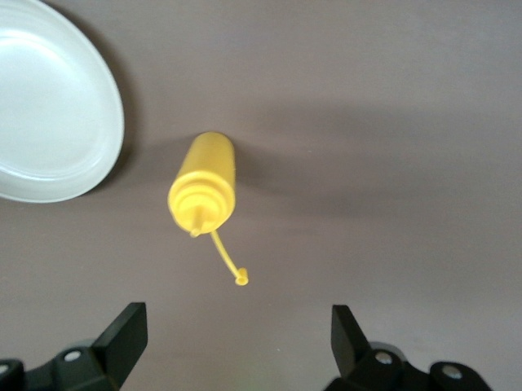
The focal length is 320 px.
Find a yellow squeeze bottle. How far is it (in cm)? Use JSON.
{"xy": [201, 195], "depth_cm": 21.7}
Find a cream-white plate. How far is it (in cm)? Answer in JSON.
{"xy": [60, 101], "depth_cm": 31.8}
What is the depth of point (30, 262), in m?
0.399
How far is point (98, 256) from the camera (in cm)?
40.4
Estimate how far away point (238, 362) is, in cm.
50.7
